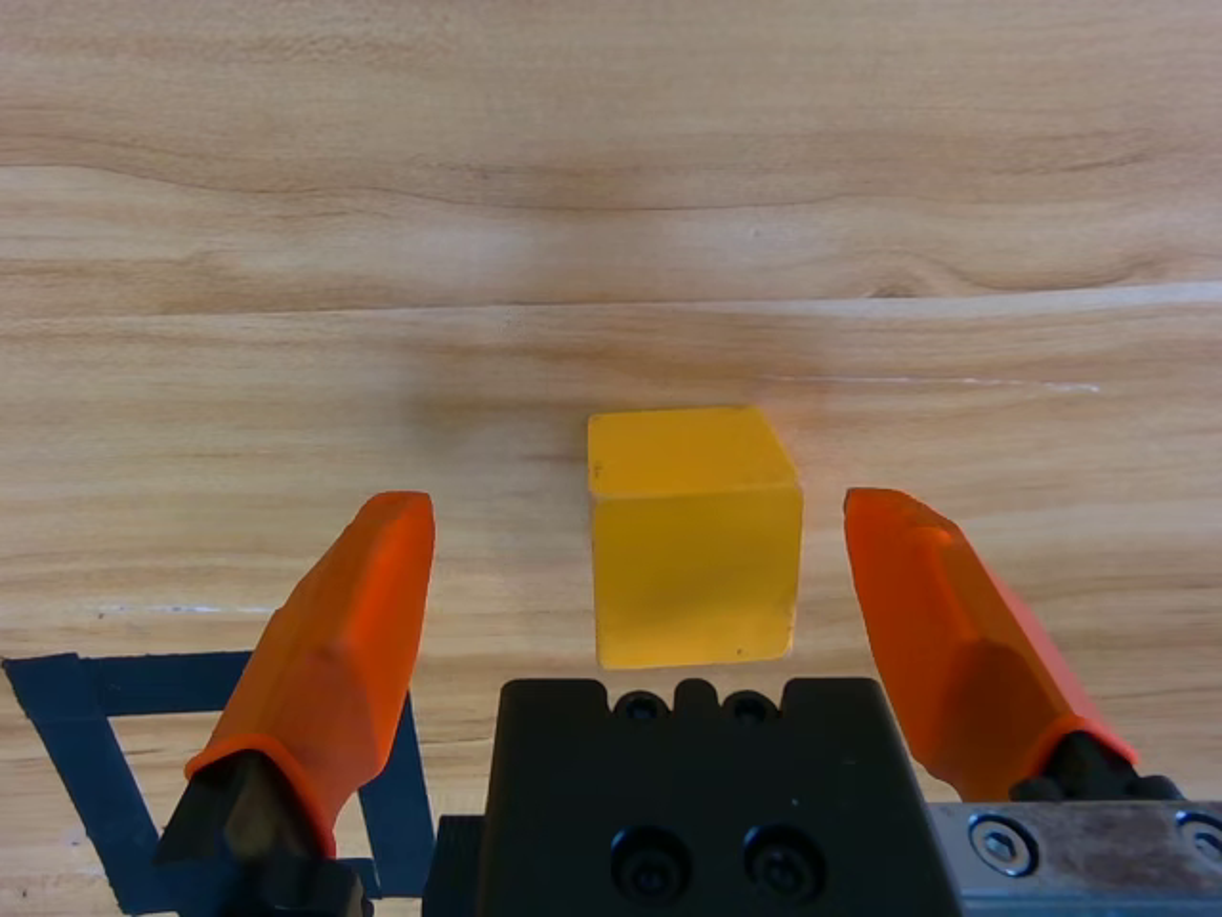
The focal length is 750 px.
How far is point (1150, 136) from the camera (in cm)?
14.5
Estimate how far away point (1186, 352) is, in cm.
16.6
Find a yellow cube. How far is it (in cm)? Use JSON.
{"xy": [690, 533], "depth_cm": 13.2}
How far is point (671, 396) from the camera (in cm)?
16.6
